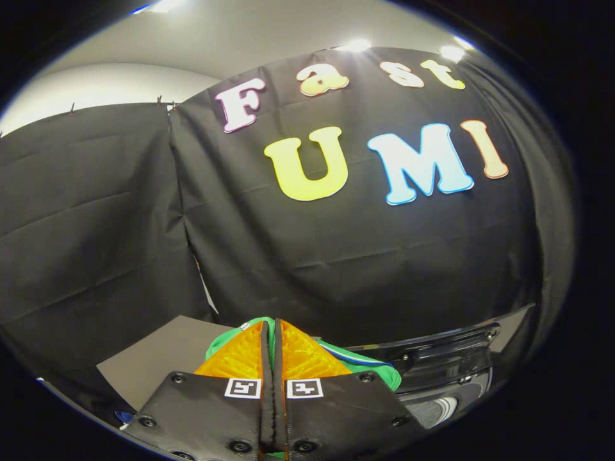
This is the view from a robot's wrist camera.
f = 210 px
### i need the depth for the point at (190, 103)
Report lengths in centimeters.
83.6 cm

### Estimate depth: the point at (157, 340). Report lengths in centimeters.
30.3 cm

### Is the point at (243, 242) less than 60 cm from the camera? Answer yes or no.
no

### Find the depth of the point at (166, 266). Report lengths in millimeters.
743 mm

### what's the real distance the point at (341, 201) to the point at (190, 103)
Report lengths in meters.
1.039 m

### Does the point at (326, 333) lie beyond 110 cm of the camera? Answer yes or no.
no

